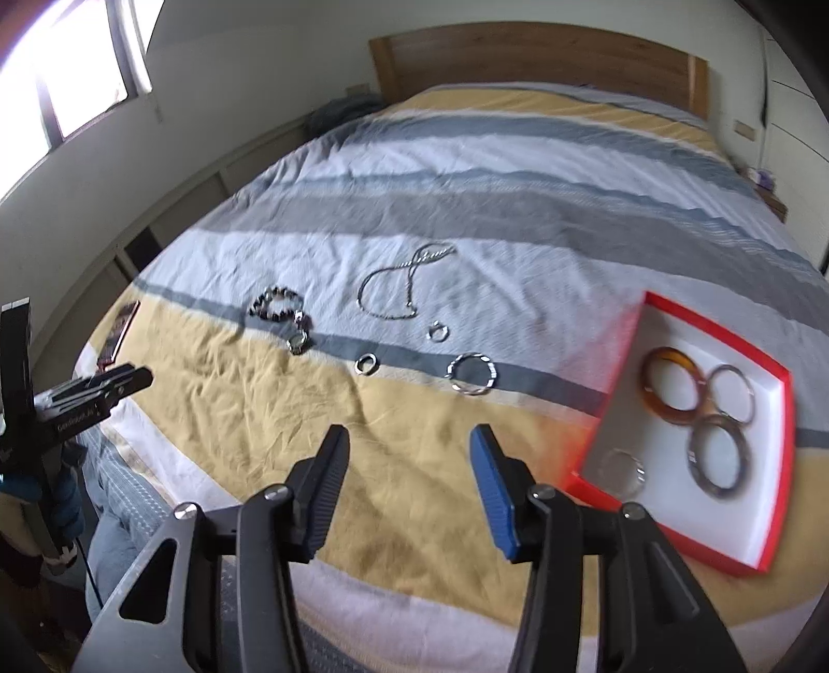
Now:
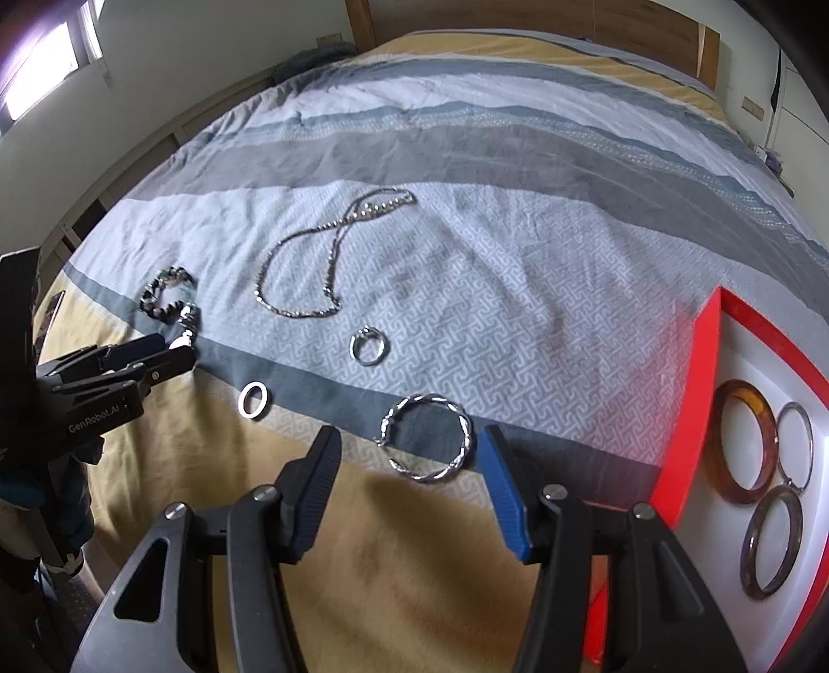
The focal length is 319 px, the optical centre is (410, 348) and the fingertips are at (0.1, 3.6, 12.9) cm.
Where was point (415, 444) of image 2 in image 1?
[466, 377]
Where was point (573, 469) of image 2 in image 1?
[550, 388]
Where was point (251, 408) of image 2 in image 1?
[364, 368]
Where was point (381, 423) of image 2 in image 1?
[447, 368]
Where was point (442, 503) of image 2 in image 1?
[482, 404]
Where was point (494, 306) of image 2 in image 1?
[505, 310]
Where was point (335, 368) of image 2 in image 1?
[418, 345]
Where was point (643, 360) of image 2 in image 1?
[595, 337]
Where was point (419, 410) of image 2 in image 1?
[468, 361]
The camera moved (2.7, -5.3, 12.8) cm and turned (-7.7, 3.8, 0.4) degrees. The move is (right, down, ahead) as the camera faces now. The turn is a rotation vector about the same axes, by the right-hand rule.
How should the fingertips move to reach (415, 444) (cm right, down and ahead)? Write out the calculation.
Match in image 1: (466, 377)
Lens distortion: small
With the camera's turn undone = (466, 377) rotated by (7.7, -3.8, -0.4) degrees = (444, 334)
Shift in y = 334 - 444 = -110 px
Pixels from centre = 334 - 348 = -14 px
Depth = (focal length * move down - pixels from centre * move ahead) / shift = (319 * (-5.3) - (-14) * 12.8) / (-110) = (-1690.7 - (-179.2)) / (-110) = -1511.5 / (-110) = 13.7 cm
Right of the camera: about 0.2 cm
Down from the camera: about 4.3 cm
Offset = (right, down, depth) - fingertips = (0.2, 4.3, 13.7) - (0.1, 3.6, 12.9) = (0.1, 0.7, 0.8) cm
Would closing now pinch that exact spot? maybe
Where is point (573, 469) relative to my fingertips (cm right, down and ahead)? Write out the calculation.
Match in image 1: (550, 388)
Lens distortion: too large to triangulate
Depth by eye: about 11.7 cm
Right of the camera: about 7.0 cm
Down from the camera: about 5.2 cm
Offset = (right, down, depth) - fingertips = (7.0, 5.2, 11.7) - (0.1, 3.6, 12.9) = (6.9, 1.6, -1.2) cm
Would closing now pinch that exact spot? no
